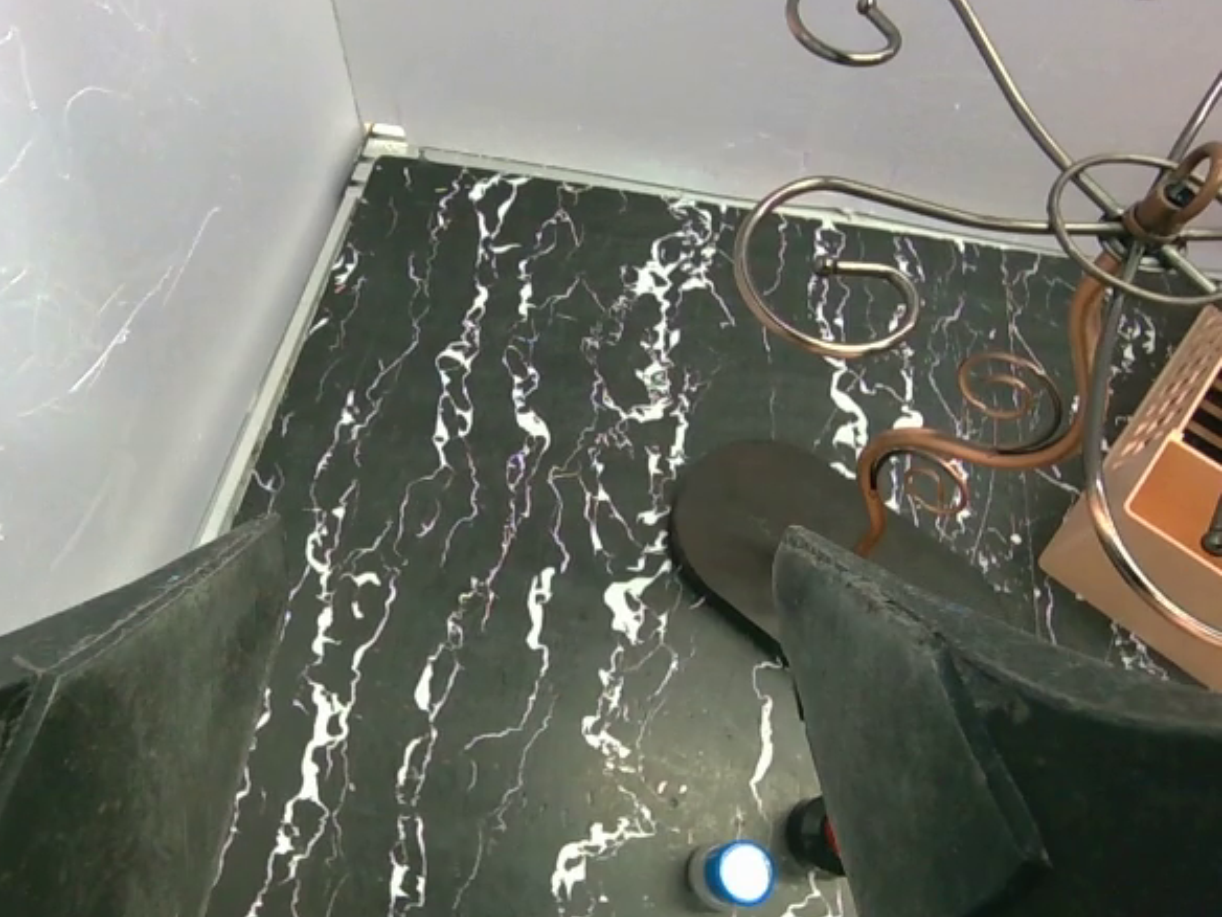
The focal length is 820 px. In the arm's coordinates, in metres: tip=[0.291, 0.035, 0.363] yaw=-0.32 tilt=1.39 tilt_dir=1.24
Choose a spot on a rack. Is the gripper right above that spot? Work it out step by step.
Rack: pixel (731, 528)
Going straight down, the gripper lands at: (515, 786)
Offset right in the image ≈ 0.132 m
Offset up in the image ≈ 0.148 m
Image right, in the arm's axes = (cos(yaw), sin(yaw)) = (cos(-0.32), sin(-0.32)) = (0.949, -0.315)
Image up, in the arm's axes = (-sin(yaw), cos(yaw)) = (0.315, 0.949)
Move = offset right · image right + offset up · image up = 0.132 · (0.949, -0.315) + 0.148 · (0.315, 0.949) = (0.172, 0.099) m
Target = tip + move = (0.291, 0.035) + (0.172, 0.099) = (0.463, 0.134) m
Distance to move = √(0.172² + 0.099²) = 0.198 m
Lined up (within 0.02 m)? 0.198 ≥ 0.02, so no
